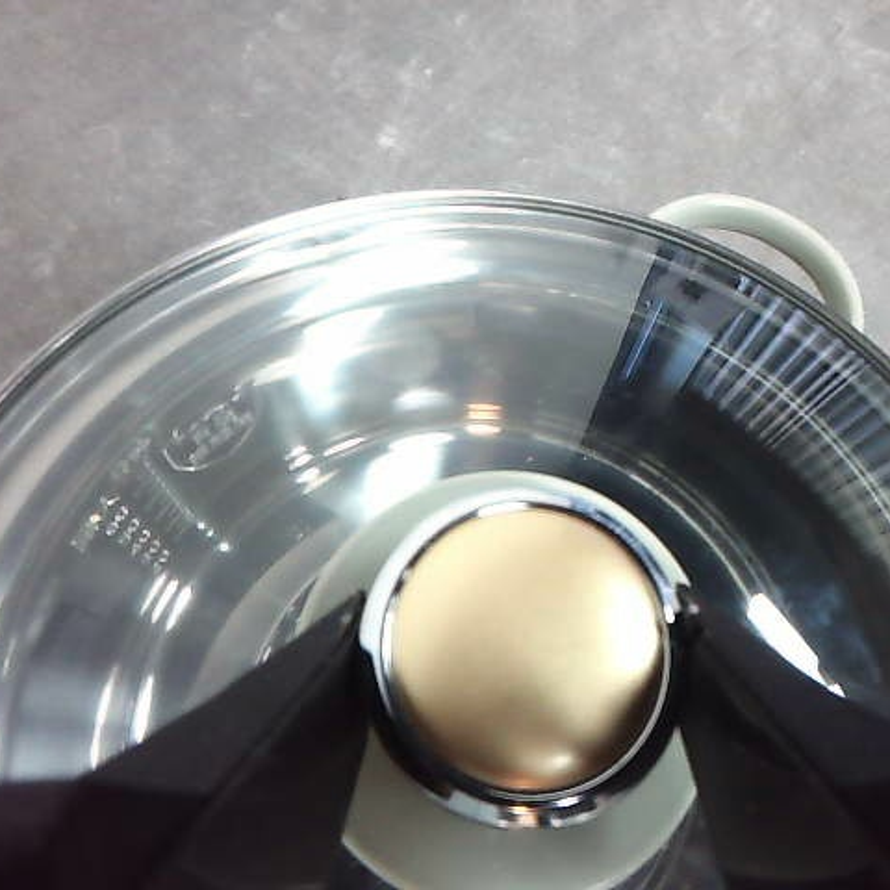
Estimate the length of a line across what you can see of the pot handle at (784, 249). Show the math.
Actual size ≈ 5.6 cm
Edges: (686, 196), (859, 290)
Apparent size = √((859 - 686)² + (290 - 196)²) = 197 px
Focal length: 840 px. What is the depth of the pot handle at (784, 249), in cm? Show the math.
Distance from the camera = focal length · actual size / apparent size = 840 · 5.6 / 197 = 23.9 cm
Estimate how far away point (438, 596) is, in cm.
10.8
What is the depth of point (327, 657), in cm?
10.5
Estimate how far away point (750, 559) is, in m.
0.26
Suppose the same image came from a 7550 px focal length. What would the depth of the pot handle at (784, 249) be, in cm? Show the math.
Distance from the camera = focal length · actual size / apparent size = 7550 · 5.6 / 197 = 214.6 cm
